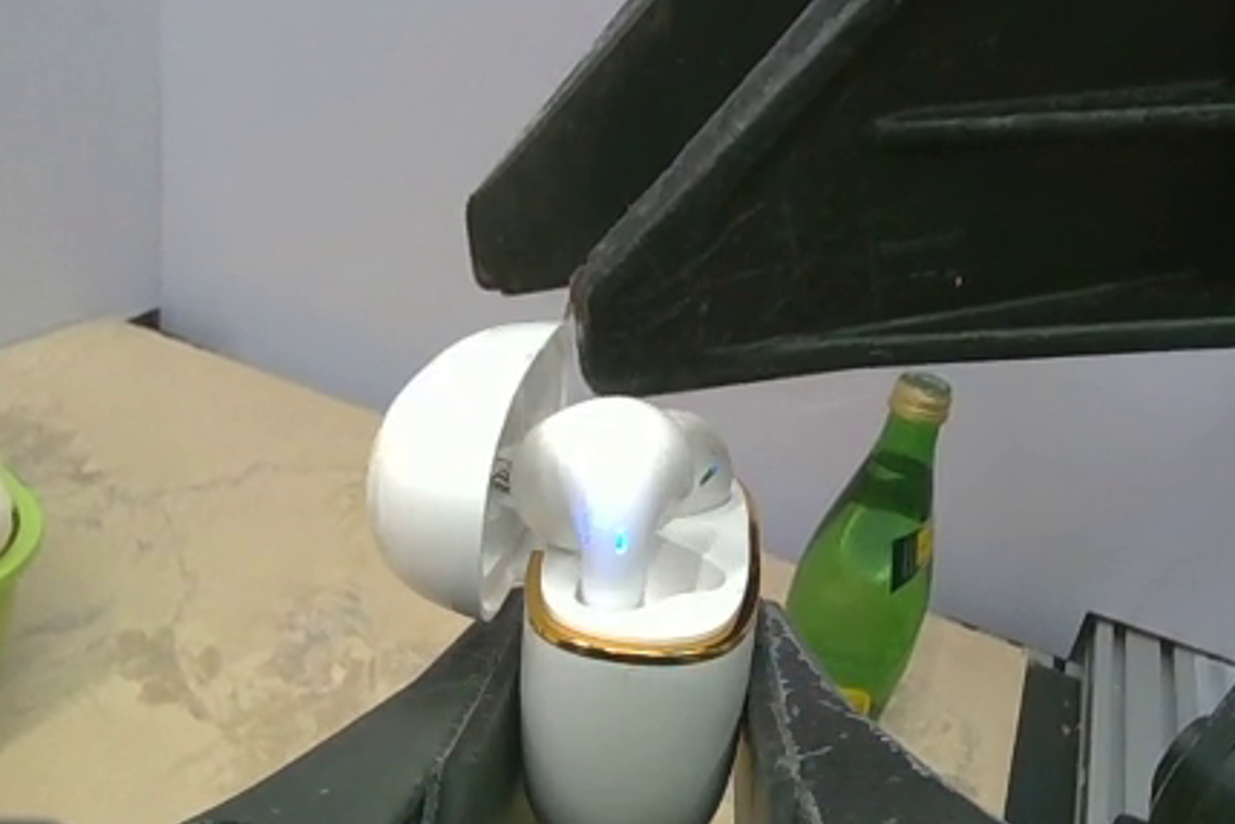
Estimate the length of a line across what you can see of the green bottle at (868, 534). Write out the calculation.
Actual size ~ 5.5 cm
Edges: (822, 519), (931, 555)
Size in pixels = sqrt((931 - 822)**2 + (555 - 519)**2) = 115 px
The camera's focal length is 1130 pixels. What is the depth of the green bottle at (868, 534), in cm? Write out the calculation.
Distance = focal length * actual size / size in pixels = 1130 * 5.5 / 115 = 54.0 cm
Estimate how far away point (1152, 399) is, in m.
0.654
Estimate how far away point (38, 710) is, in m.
0.476
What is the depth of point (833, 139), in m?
0.108
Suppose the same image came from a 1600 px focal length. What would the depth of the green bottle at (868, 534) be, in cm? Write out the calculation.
Distance = focal length * actual size / size in pixels = 1600 * 5.5 / 115 = 76.5 cm
